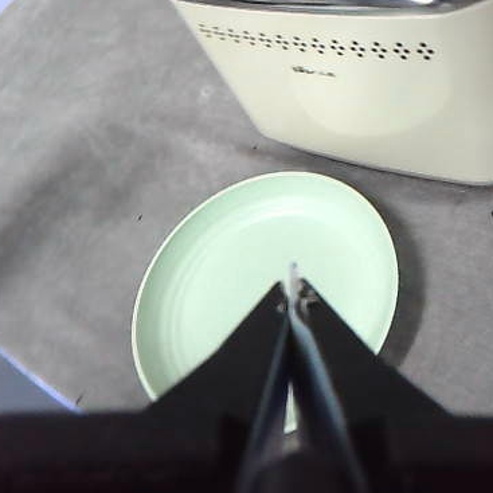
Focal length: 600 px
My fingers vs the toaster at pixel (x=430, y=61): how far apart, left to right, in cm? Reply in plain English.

The horizontal offset in the image from the tool tip to the toaster at pixel (x=430, y=61) is 7.4 centimetres to the right.

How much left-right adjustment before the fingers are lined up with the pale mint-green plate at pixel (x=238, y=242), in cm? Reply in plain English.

Measured sideways from the fingers, the position of the pale mint-green plate at pixel (x=238, y=242) is 4.2 centimetres to the left.

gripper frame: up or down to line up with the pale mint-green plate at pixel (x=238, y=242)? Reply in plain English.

To aim directly at the pale mint-green plate at pixel (x=238, y=242), the end effector must shift, in its own frame, down.

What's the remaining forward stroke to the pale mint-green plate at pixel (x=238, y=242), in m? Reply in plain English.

Along the gripper's pointing direction, the pale mint-green plate at pixel (x=238, y=242) lies ahead of the fingertips by 0.311 metres.

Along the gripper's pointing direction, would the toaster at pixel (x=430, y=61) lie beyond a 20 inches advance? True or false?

false

